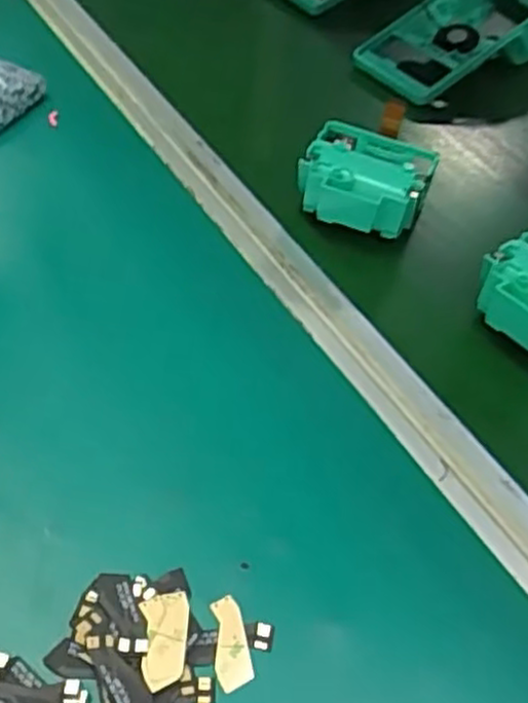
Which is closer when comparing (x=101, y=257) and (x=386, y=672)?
(x=386, y=672)

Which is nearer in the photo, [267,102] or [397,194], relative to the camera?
[397,194]

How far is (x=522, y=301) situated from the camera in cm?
40.7

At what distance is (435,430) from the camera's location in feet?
1.219

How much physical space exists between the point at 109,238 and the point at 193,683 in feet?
0.912

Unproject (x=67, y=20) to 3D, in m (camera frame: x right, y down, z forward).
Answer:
(-0.154, -0.256, 0.613)

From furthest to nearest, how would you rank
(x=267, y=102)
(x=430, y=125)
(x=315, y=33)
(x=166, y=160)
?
(x=267, y=102) > (x=315, y=33) > (x=430, y=125) > (x=166, y=160)

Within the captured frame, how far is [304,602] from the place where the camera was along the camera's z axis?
30.2 cm

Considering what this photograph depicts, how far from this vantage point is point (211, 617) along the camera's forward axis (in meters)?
0.295

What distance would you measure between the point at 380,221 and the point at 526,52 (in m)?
0.260

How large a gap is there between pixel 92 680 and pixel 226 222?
285 millimetres

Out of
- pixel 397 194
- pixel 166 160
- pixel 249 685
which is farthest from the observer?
pixel 166 160

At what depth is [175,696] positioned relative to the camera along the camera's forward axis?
0.271 meters

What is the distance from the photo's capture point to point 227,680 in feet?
0.912

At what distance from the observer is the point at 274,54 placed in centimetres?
79.0

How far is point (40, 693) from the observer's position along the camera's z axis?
265 mm

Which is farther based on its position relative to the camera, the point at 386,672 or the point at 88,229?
the point at 88,229

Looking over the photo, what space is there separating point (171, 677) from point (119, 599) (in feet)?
0.122

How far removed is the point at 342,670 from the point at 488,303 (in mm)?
215

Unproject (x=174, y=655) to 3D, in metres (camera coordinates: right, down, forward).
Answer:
(-0.034, 0.116, 0.279)

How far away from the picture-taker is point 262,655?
0.286 m

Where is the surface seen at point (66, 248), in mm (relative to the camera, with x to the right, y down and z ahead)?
(-121, -62, 463)

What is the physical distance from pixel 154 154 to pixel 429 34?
254 millimetres
